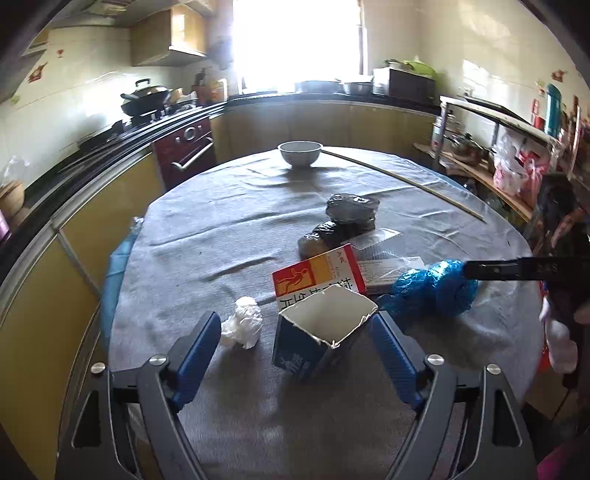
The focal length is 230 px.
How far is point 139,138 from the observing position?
0.48 meters

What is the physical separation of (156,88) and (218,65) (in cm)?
101.1

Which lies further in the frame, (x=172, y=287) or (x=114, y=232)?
(x=114, y=232)

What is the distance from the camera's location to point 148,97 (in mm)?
727

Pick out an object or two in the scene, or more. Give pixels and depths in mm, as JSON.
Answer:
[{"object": "crumpled white tissue", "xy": [242, 327], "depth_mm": 195}, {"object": "torn-open blue carton", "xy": [317, 340], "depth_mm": 129}, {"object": "grey-clothed round table", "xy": [221, 229], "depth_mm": 376}, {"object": "white bowl", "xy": [299, 153], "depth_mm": 521}, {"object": "long thin stick", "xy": [406, 180], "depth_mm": 511}]

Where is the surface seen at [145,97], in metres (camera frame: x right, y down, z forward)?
(-0.713, -0.747, 0.710)

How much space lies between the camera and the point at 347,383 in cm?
18.4

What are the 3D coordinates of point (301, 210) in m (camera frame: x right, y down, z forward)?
(0.012, -0.079, 0.409)

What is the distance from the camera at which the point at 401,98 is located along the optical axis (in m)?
1.32

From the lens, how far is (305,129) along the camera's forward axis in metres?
1.39

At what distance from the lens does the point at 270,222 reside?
383mm

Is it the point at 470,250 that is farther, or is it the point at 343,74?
the point at 343,74

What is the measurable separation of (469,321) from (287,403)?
0.24 m

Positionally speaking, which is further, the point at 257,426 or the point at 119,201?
the point at 119,201

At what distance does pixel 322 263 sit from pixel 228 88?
6.913 ft

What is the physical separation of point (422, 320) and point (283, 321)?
0.602 ft

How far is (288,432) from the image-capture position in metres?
0.15

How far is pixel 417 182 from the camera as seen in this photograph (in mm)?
508
